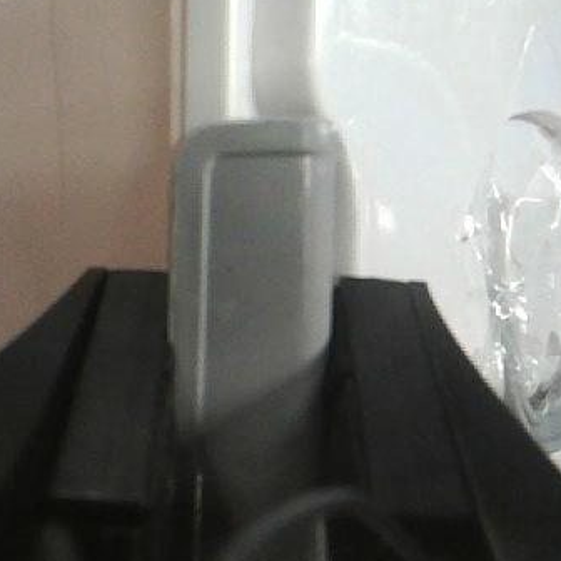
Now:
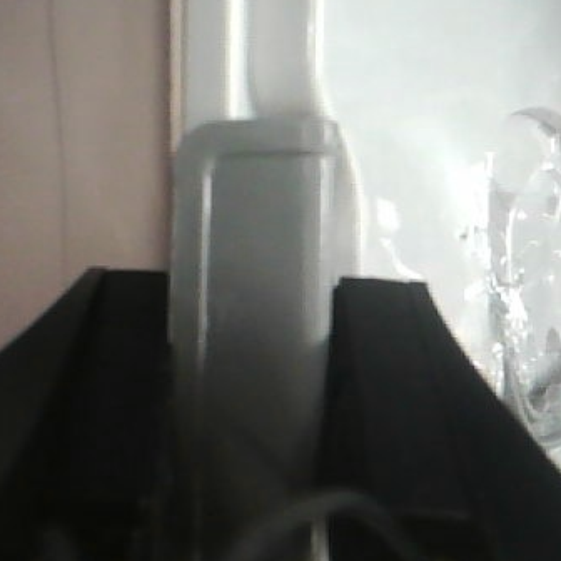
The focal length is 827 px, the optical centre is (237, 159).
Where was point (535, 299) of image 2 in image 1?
[535, 302]
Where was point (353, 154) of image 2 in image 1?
[354, 156]
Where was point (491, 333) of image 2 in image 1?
[492, 334]
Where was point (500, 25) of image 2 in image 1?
[502, 27]
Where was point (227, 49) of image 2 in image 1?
[228, 49]
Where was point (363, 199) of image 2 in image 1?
[364, 201]
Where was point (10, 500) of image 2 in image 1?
on the gripper
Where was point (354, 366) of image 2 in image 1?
on the gripper
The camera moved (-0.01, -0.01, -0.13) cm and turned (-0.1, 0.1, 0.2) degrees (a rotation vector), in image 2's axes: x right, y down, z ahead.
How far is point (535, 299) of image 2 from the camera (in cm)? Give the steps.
Match in image 1: (535, 302)
Lens distortion: small
Without the rotation = (535, 302) rotated by (0.1, -0.1, -0.2) degrees = (534, 299)
Disparity in x = 534 - 535 = -1 px, too small to triangulate
Estimated depth: about 20.5 cm
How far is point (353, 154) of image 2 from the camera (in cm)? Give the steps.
Match in image 1: (354, 156)
Lens distortion: small
Without the rotation = (354, 156) rotated by (0.1, -0.1, -0.2) degrees = (353, 154)
Disparity in x = 353 - 353 = 0 px, too small to triangulate
Estimated depth: about 13.6 cm
